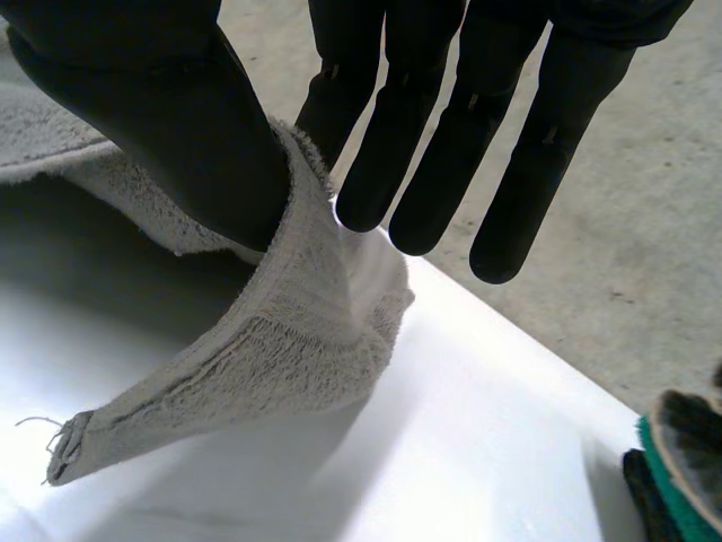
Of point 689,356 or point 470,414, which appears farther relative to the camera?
point 689,356

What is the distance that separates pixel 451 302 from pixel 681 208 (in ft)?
0.92

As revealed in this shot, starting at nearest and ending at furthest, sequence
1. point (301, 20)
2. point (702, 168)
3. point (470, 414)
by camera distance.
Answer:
1. point (470, 414)
2. point (702, 168)
3. point (301, 20)

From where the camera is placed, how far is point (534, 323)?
0.59m

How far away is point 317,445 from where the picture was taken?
229 millimetres

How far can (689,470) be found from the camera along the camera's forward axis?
0.817ft

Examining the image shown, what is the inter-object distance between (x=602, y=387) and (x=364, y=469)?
0.46 meters

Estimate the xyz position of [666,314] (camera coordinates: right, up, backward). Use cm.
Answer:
(36.8, -5.6, -52.4)

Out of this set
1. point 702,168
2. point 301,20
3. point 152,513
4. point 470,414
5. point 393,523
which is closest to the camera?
point 152,513

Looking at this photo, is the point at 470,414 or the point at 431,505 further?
the point at 470,414

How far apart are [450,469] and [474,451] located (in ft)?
0.11

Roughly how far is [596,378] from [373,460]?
44.2 centimetres

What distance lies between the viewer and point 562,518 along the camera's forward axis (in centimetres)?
27.5

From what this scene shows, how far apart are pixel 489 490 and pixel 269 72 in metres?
0.64

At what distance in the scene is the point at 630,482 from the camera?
1.150 ft

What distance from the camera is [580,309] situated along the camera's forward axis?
1.845 feet

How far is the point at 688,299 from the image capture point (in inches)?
20.15

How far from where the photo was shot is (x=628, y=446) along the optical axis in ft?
1.41

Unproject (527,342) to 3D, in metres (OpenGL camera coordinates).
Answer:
(0.213, -0.094, -0.555)

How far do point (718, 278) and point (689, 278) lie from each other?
26 millimetres

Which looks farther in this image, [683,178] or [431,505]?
[683,178]

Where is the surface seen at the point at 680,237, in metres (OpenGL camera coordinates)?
(0.372, 0.034, -0.506)

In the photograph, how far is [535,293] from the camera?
582mm
